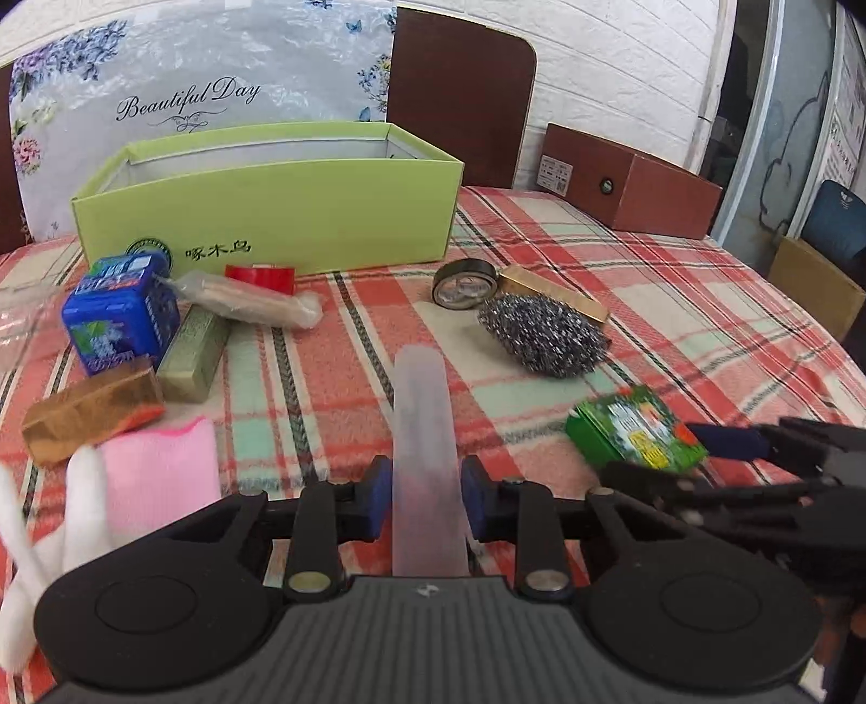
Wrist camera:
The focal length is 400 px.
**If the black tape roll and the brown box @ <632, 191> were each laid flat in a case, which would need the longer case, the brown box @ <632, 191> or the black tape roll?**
the brown box

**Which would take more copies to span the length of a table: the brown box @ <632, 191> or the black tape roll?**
the black tape roll

